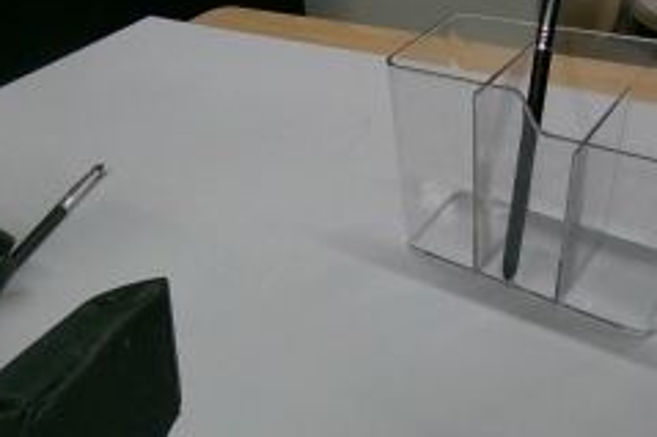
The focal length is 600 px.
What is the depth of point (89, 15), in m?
1.273
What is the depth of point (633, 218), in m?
0.217
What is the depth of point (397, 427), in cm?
23.3
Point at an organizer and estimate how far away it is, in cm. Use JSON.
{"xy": [641, 100], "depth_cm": 25.0}
